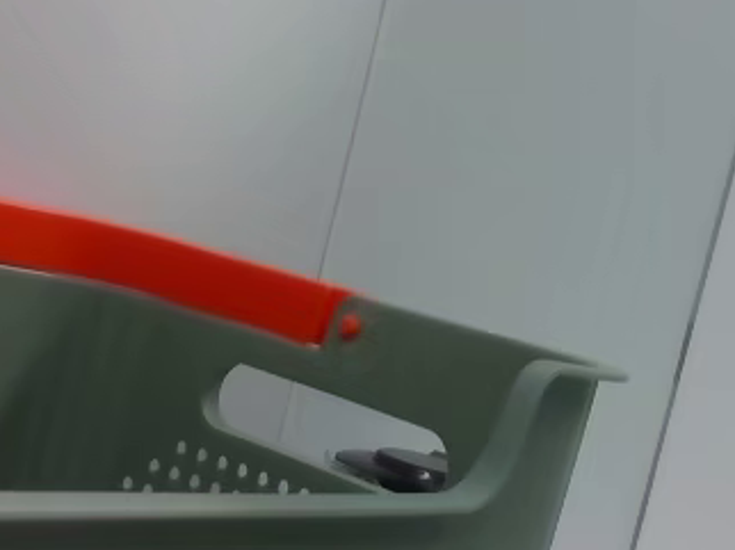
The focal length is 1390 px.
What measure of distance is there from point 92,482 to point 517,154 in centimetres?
33.3

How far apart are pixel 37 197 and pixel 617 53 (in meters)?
0.402

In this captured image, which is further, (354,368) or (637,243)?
(637,243)

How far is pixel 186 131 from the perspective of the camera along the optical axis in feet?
1.929

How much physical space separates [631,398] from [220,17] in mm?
450

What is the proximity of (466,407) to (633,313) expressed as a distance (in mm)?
474

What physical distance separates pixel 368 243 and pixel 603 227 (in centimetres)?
21.6

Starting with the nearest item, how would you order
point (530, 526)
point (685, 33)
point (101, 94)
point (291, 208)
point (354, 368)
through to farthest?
point (530, 526) → point (354, 368) → point (101, 94) → point (291, 208) → point (685, 33)

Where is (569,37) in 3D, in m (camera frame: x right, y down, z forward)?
(0.112, -0.132, 0.778)

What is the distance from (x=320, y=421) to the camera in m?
0.699

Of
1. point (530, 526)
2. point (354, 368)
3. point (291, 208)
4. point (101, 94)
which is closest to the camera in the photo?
point (530, 526)

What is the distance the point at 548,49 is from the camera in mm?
768

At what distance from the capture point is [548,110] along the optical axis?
2.559 feet

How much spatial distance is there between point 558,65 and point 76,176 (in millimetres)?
325

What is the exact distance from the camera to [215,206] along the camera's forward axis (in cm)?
60.9

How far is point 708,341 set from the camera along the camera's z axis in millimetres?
955

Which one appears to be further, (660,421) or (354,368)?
(660,421)

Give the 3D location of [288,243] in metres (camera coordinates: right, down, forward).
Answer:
(-0.037, -0.015, 0.648)

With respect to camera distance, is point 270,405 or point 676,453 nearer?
point 270,405

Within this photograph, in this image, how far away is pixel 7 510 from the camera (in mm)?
229

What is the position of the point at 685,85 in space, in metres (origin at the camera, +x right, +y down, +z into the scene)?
(0.201, -0.120, 0.884)

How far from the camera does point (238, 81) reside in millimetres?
604

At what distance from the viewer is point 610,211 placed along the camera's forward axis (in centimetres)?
85.1
